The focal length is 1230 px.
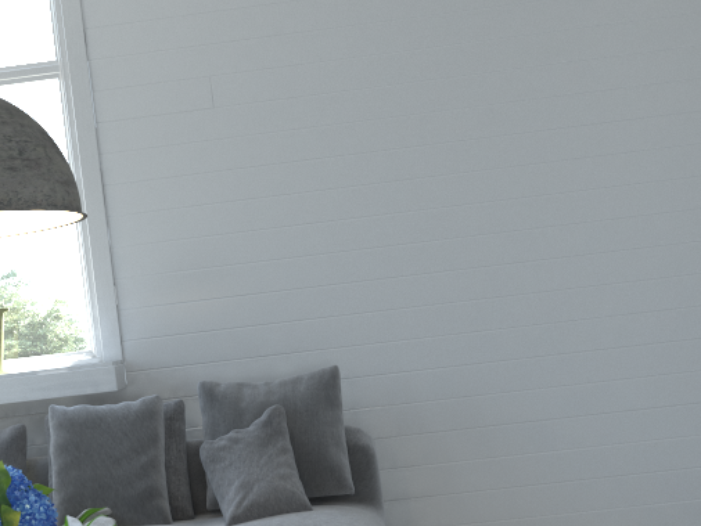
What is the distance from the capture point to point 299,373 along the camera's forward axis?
5753 mm

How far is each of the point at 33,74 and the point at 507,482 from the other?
2.95 m

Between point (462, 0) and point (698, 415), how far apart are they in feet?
7.25

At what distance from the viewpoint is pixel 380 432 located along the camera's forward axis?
18.9ft

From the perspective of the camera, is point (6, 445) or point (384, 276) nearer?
point (6, 445)

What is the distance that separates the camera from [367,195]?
19.1 ft

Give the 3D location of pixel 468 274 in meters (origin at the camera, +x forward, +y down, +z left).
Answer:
(5.81, 0.06, -0.55)

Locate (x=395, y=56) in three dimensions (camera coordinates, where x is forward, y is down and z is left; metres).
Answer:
(5.85, -0.96, -0.20)

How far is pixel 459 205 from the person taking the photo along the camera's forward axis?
5.83 meters

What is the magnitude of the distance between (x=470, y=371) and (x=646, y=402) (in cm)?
82

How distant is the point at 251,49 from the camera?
229 inches

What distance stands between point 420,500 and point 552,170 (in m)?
1.65

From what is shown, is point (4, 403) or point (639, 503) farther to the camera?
point (639, 503)

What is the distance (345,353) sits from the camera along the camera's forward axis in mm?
5769

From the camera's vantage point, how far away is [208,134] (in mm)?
5790

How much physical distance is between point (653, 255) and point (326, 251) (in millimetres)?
1503

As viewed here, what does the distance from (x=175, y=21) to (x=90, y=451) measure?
6.83ft

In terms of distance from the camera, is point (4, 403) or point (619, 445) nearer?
point (4, 403)

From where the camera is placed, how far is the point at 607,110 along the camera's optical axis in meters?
5.88

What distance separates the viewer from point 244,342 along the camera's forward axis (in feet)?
18.9

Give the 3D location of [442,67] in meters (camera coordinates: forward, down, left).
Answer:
(5.85, -0.90, -0.42)
